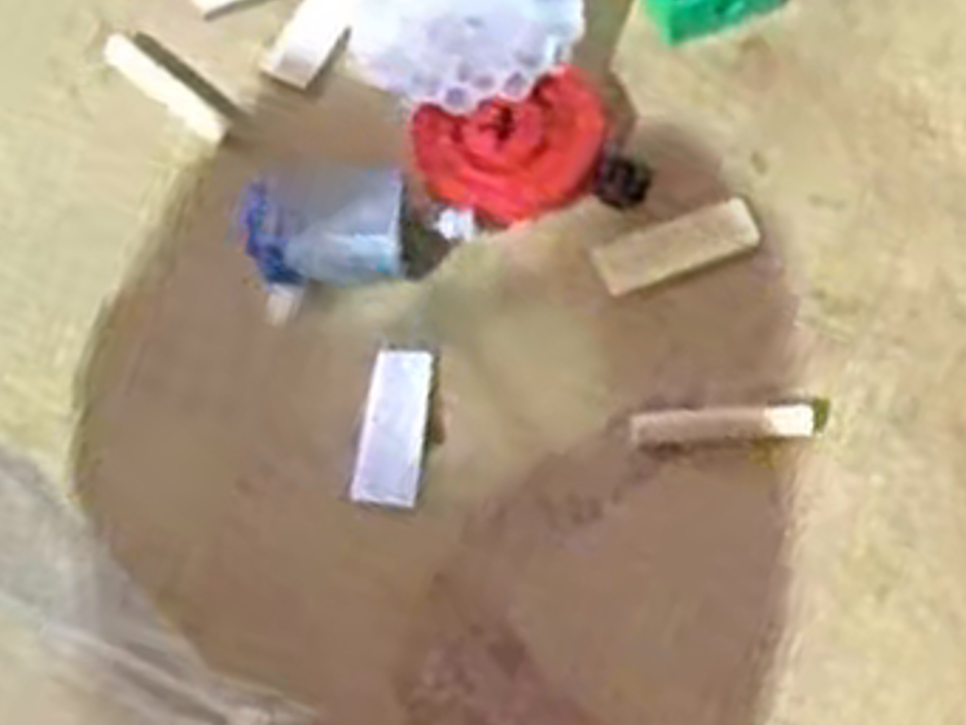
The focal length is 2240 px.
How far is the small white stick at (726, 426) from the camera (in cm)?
36.9
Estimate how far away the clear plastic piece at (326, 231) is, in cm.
37.9
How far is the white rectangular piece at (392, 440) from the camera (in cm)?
37.0
